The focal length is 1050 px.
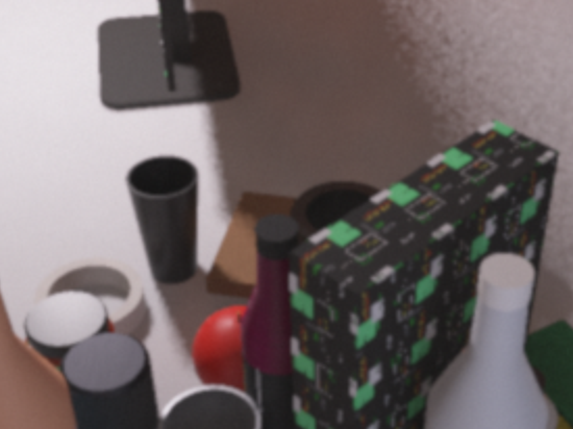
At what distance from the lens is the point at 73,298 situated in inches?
33.98

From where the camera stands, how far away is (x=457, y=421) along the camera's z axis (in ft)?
2.058

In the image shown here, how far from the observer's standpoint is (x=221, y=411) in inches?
32.93

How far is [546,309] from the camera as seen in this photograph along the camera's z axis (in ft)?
3.238

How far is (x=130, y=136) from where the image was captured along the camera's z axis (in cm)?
123.2

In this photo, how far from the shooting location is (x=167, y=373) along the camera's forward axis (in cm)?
93.7

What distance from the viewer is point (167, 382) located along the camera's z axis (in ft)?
3.050

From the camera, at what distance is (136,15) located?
4.725 ft
